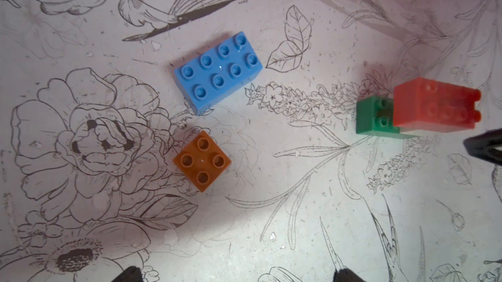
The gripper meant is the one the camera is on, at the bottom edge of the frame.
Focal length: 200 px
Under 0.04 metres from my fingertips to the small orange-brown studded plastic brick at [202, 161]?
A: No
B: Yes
A: No
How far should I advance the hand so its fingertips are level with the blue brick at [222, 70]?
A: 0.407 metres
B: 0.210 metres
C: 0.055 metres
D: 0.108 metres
D: 0.108 metres
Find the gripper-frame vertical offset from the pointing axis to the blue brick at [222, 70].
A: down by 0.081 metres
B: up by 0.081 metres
B: up by 0.081 metres
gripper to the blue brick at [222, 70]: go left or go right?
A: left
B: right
A: left
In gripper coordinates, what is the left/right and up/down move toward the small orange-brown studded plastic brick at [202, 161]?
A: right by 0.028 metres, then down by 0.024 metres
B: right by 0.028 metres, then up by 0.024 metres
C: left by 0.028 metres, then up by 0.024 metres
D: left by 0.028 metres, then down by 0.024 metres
C: left by 0.028 metres, then up by 0.024 metres
